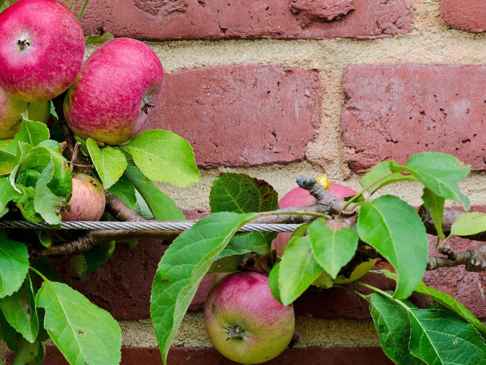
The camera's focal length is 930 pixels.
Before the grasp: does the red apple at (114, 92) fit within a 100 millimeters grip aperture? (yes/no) yes
